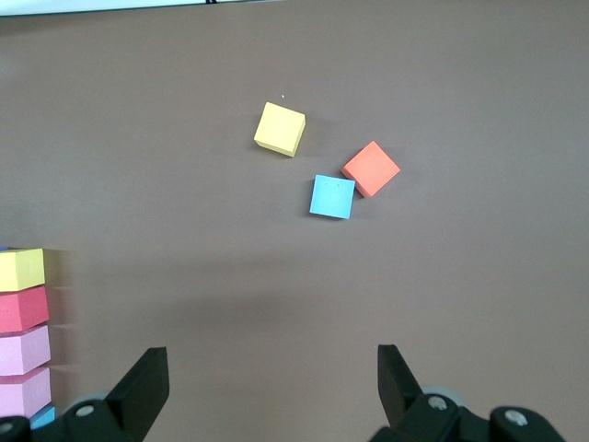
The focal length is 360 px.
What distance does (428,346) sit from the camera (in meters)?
0.603

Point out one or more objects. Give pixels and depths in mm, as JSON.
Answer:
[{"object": "digit", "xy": [21, 340], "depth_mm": 568}]

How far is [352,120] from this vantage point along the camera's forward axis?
59.6 cm

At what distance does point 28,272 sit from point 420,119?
70.2 centimetres

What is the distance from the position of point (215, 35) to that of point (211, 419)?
26.19 inches

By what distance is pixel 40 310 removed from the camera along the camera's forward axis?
0.611 metres

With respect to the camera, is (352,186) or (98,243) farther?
(98,243)

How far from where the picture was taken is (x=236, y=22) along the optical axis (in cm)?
59.9

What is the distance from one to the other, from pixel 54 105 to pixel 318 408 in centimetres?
70.1

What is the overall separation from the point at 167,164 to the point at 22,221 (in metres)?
0.281

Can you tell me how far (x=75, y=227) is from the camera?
24.45 inches

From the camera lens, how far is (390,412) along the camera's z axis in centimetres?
12.6

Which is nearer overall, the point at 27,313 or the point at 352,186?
the point at 352,186

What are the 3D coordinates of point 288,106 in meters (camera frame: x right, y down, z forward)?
(-0.014, -0.196, 0.600)

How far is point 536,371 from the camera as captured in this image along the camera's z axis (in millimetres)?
597

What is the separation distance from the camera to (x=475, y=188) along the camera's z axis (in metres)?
0.591

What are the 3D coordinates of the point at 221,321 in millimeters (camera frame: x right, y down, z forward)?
(-131, 172, 616)
